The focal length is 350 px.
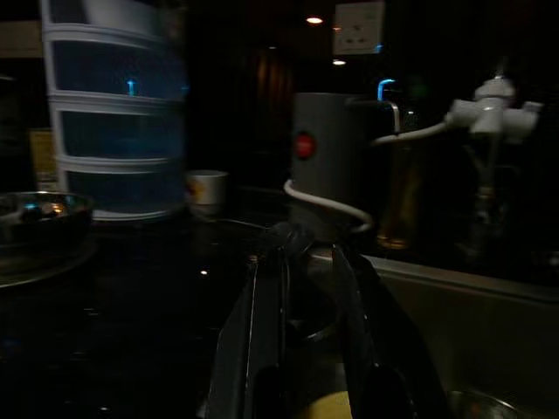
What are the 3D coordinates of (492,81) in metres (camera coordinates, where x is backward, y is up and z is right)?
(-0.394, 0.130, 0.235)

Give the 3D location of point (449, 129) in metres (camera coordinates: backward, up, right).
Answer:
(-0.438, 0.086, 0.209)

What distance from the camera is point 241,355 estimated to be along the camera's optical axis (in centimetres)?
6.6

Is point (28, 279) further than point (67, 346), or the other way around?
point (28, 279)

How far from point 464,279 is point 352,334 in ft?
1.70

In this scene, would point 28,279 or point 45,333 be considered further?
point 28,279

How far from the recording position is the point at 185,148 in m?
0.74

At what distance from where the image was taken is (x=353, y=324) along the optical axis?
77mm

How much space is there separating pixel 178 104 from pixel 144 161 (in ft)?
0.42

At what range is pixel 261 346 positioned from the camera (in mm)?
67

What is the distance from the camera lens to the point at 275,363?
65 mm

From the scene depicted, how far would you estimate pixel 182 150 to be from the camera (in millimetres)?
699

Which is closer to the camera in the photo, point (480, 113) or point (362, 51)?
point (480, 113)

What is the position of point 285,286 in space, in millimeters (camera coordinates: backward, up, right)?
(-85, -21, 1)

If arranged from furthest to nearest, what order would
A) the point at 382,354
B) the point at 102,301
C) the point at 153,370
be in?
the point at 102,301 → the point at 153,370 → the point at 382,354

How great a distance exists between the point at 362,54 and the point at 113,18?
41.5cm

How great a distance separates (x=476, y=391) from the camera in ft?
1.67

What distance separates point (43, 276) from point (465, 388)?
0.58m

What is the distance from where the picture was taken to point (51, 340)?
0.990 feet

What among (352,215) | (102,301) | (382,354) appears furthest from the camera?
(352,215)

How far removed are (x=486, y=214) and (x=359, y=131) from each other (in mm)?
224

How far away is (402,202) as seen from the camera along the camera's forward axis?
0.56 m

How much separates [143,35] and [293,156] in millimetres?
326
